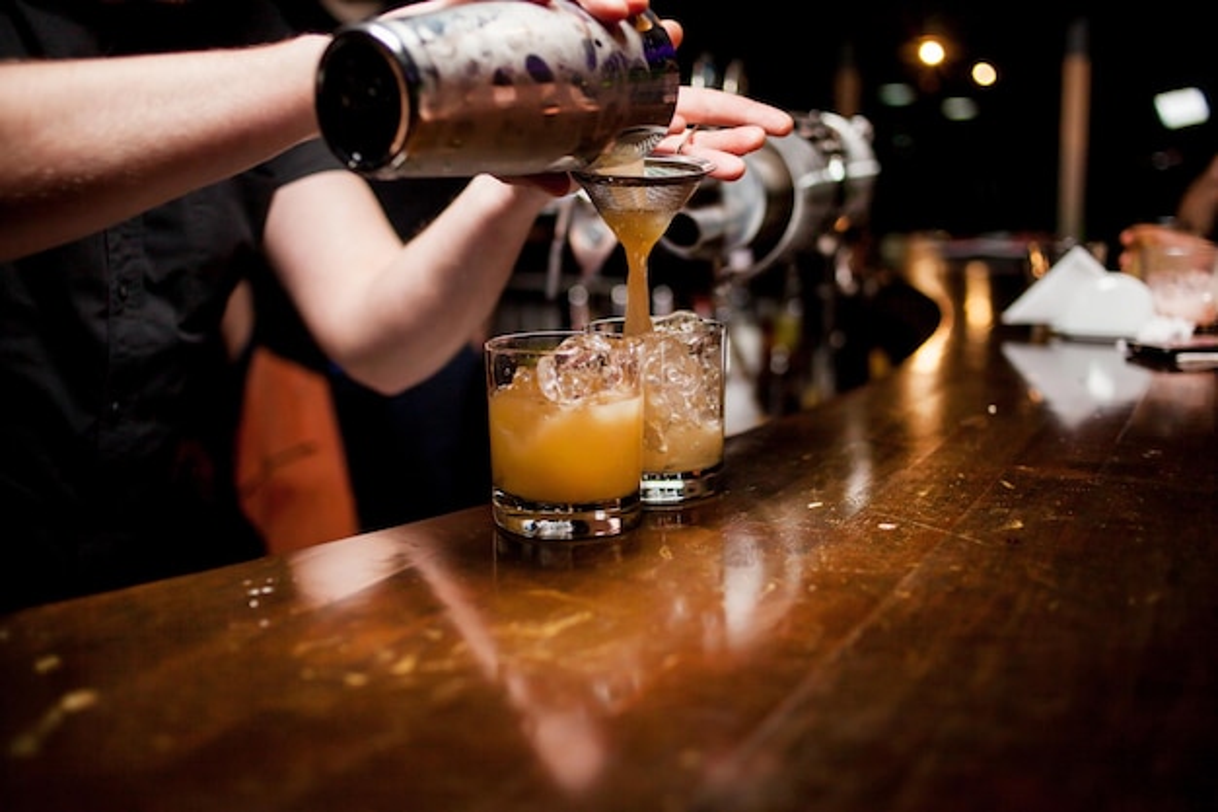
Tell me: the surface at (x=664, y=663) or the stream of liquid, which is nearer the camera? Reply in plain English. Of the two, the surface at (x=664, y=663) and the stream of liquid, the one nearest the camera is the surface at (x=664, y=663).
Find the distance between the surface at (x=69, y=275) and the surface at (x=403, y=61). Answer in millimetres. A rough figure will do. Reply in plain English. The surface at (x=69, y=275) and the surface at (x=403, y=61) sit about 416 millimeters from each other.
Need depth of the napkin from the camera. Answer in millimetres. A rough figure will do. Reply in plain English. From the lens, the napkin is about 1434 millimeters away.
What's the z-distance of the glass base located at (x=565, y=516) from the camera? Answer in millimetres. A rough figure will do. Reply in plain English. The distance between the lens and the glass base located at (x=565, y=516) is 861 millimeters.
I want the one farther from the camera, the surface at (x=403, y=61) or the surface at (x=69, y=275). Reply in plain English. As for the surface at (x=403, y=61) and the surface at (x=69, y=275), the farther away is the surface at (x=69, y=275).
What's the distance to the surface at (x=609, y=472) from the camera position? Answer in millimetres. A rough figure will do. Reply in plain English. The range from the camera to the surface at (x=609, y=472) is 861 millimeters.
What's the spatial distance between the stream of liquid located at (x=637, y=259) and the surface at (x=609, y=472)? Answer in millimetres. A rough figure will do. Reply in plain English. A string stretched from the stream of liquid located at (x=637, y=259) to the surface at (x=609, y=472) would measure 129 millimeters.
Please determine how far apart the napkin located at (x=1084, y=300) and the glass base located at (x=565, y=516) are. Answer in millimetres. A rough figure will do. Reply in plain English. A straight line from the napkin located at (x=1084, y=300) to the glass base located at (x=565, y=516) would be 725 millimeters long.
